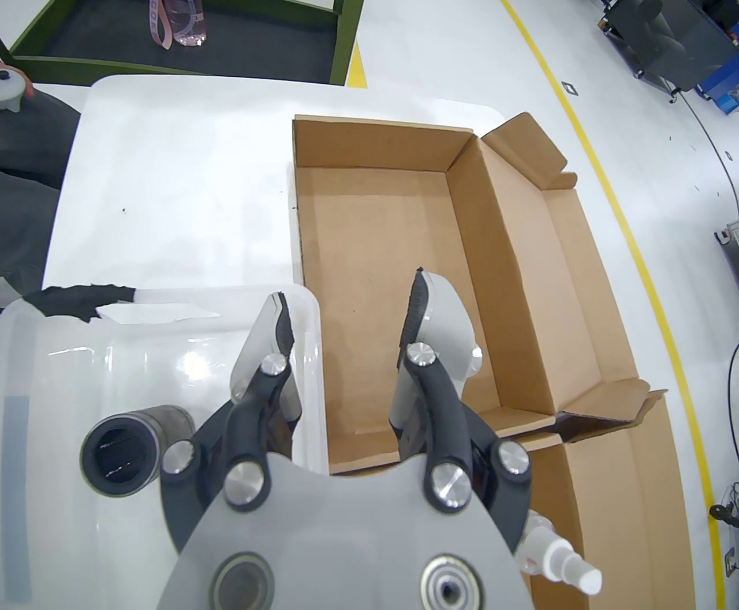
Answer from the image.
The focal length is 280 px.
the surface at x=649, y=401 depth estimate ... 0.26 m
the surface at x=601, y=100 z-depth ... 1.78 m
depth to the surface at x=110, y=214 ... 0.28 m
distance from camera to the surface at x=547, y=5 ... 2.11 m
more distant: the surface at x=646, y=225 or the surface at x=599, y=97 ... The surface at x=599, y=97
